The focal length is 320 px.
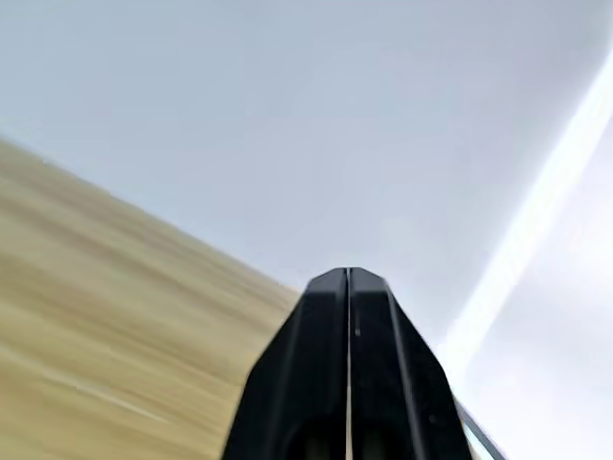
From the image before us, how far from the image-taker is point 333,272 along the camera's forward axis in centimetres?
8.6

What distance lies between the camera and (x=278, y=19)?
580 mm

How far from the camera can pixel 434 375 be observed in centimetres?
5.9

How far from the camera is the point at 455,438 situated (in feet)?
0.16
